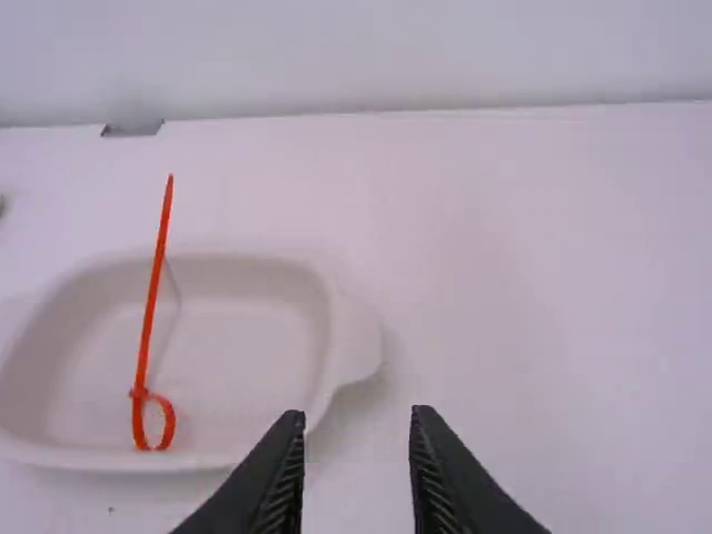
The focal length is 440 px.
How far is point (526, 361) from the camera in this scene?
0.28 meters

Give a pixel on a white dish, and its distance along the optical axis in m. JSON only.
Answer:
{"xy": [356, 339], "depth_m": 0.250}

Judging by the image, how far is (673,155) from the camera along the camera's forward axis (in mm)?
435

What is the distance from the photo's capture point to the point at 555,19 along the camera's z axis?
45.8 centimetres

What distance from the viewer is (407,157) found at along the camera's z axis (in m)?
0.44

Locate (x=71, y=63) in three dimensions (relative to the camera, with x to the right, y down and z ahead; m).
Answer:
(-0.317, -0.231, 0.478)

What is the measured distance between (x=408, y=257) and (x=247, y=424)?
171mm

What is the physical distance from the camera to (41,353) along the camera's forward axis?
0.850 feet

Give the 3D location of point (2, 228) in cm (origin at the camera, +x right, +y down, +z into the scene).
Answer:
(-31.2, -3.8, 38.0)

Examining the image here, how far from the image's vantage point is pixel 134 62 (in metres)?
0.48

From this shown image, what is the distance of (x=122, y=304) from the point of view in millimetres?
304

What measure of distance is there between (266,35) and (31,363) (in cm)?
38.3

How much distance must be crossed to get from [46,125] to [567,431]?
2.068ft

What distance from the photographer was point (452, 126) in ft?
1.59

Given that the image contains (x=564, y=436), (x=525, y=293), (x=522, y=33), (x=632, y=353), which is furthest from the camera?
(x=522, y=33)

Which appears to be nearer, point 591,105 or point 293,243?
point 293,243

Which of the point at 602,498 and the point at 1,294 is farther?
the point at 1,294

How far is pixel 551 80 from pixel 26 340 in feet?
1.83
